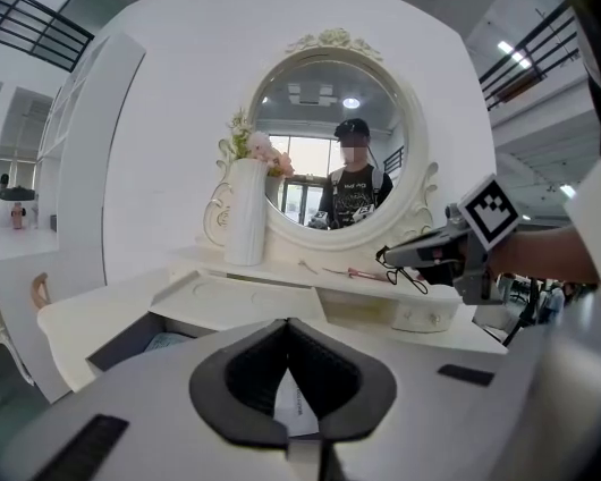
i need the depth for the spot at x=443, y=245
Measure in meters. Somewhere near 0.19 metres.
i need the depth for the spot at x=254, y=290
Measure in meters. Somewhere near 0.29 metres.
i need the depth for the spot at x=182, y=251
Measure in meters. Somewhere near 0.39 metres.
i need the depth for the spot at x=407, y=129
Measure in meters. Somewhere near 0.40 metres.
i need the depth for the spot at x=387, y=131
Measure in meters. Somewhere near 0.43 metres.
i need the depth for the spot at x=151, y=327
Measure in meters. Somewhere near 0.17 metres.
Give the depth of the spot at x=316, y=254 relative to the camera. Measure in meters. About 0.45 metres from the camera.
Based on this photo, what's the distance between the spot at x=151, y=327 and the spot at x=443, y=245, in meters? 0.40 metres or so.
